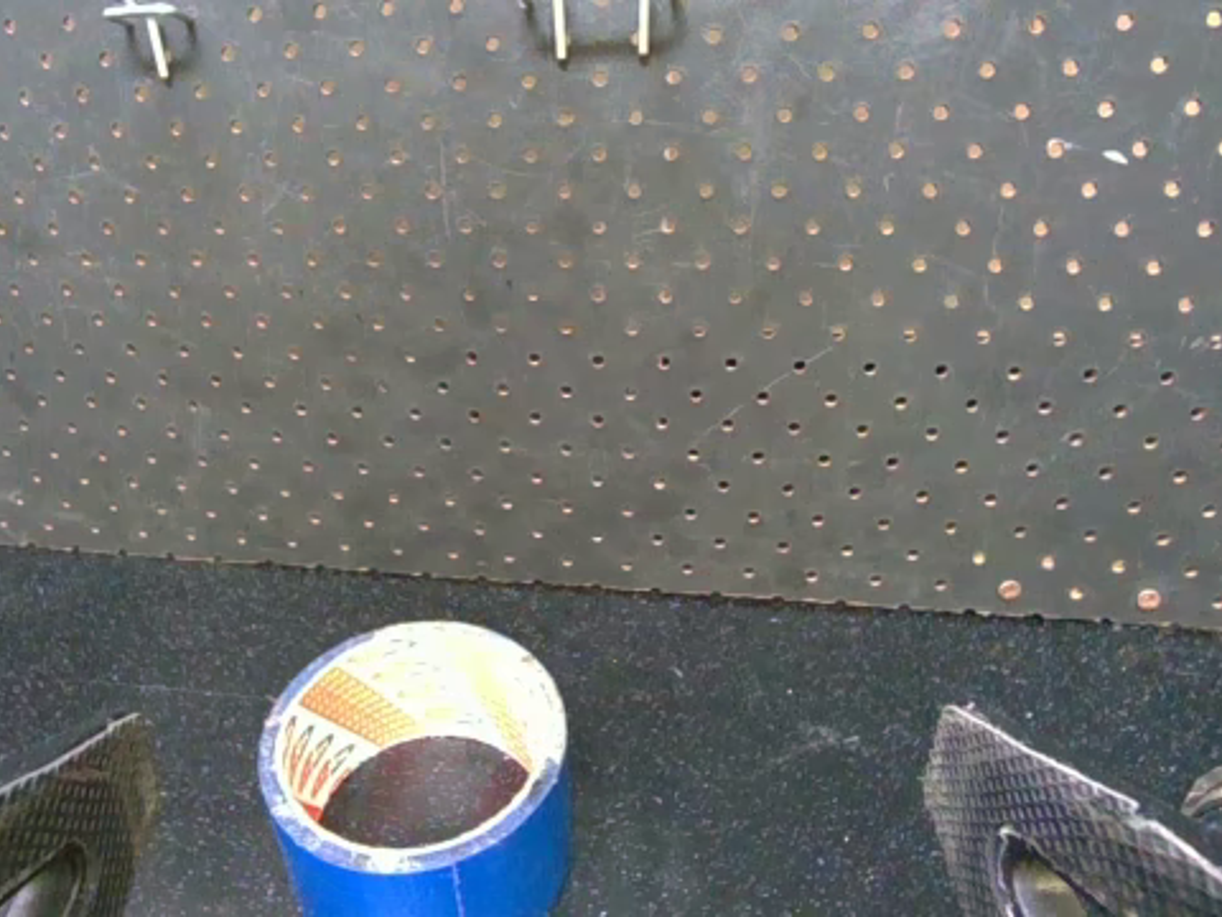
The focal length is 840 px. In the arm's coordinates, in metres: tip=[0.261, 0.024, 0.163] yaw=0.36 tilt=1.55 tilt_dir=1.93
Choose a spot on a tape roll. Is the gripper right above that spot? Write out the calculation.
Tape roll: at (416, 767)
Spot straight below the gripper: below the image
Gap right in the image ≈ -0.052 m
Gap up in the image ≈ 0.126 m
Image right, in the arm's axes = (cos(yaw), sin(yaw)) = (cos(0.36), sin(0.36)) = (0.936, 0.352)
Image up, in the arm's axes = (-sin(yaw), cos(yaw)) = (-0.352, 0.936)
Move = gap right × image right + gap up × image up = -0.052 × (0.936, 0.352) + 0.126 × (-0.352, 0.936) = (-0.093, 0.100) m
Target = tip + move = (0.261, 0.024) + (-0.093, 0.100) = (0.168, 0.124) m
Distance to move = √((-0.093)² + 0.100²) = 0.137 m
Lined up (within 0.02 m)? 0.137 ≥ 0.02, so no
